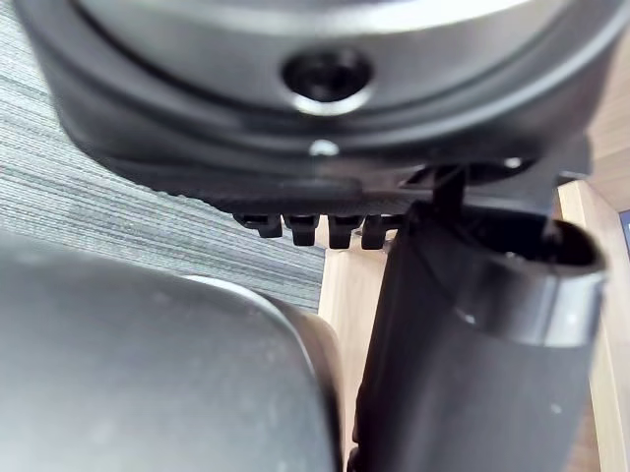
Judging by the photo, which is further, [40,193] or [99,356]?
[40,193]

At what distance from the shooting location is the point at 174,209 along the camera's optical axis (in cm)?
50.4

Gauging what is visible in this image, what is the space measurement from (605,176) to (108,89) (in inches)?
15.07

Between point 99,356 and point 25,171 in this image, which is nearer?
point 99,356

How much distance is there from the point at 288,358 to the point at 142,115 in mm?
55

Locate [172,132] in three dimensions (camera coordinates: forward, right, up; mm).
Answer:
(50, -27, 21)

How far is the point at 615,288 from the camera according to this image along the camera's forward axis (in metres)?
0.25

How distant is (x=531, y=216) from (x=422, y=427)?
0.04 metres

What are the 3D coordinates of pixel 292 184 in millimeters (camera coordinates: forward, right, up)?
(60, -7, 14)

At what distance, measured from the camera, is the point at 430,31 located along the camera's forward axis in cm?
4.0

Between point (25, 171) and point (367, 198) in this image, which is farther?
point (25, 171)

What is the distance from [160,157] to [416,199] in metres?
0.05

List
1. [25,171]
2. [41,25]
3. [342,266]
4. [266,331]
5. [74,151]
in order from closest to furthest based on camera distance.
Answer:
1. [41,25]
2. [266,331]
3. [25,171]
4. [74,151]
5. [342,266]

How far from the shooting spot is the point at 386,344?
6.1 centimetres

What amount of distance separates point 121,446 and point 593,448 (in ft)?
1.02

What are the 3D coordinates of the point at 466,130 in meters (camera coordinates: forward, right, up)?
(0.049, 0.023, 0.021)

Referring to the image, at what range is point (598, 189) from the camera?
28.9 centimetres

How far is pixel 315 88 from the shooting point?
0.05 meters

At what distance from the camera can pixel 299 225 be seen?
126 mm

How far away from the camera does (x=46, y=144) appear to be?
16.38 inches

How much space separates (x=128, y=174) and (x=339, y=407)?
71 mm

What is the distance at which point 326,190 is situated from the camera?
0.06 m

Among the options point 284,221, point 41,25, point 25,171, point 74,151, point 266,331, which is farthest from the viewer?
point 74,151
